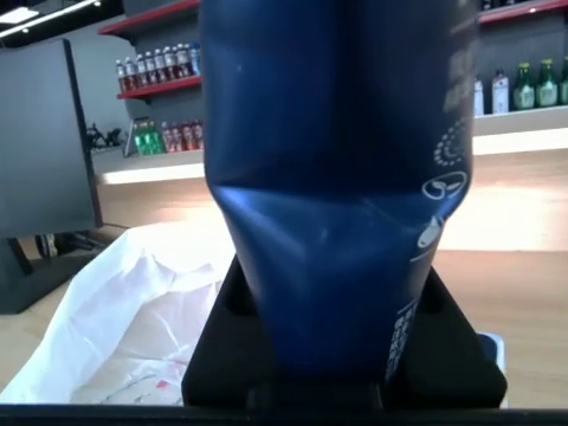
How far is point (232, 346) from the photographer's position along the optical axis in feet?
0.24

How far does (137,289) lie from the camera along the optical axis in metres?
0.49

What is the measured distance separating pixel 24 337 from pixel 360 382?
24.45 inches

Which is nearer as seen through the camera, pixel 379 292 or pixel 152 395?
pixel 379 292

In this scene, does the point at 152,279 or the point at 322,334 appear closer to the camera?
the point at 322,334

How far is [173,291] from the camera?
1.687 ft

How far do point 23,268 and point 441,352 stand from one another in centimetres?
83.1

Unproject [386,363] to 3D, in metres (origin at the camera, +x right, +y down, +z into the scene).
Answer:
(0.018, 0.026, 0.066)

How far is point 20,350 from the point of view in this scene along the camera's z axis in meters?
0.51

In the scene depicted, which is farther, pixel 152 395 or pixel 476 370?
pixel 152 395

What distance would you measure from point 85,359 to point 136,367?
0.171 feet

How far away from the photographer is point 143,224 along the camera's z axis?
77.1cm

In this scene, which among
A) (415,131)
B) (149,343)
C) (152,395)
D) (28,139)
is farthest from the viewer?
(28,139)

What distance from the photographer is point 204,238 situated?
18.50 inches

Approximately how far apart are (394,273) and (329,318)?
0.041 ft

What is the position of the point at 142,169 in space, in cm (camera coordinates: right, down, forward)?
(-21.7, -6.7, 60.0)

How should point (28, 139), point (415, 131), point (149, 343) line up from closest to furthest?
point (415, 131) → point (149, 343) → point (28, 139)

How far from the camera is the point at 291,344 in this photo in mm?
65

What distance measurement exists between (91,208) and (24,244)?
30.4 centimetres

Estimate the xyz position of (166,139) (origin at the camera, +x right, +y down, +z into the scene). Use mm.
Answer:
(-655, -414, 2174)

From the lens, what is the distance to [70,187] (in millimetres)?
611

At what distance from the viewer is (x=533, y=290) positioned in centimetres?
42.0

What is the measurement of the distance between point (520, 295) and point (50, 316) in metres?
0.63
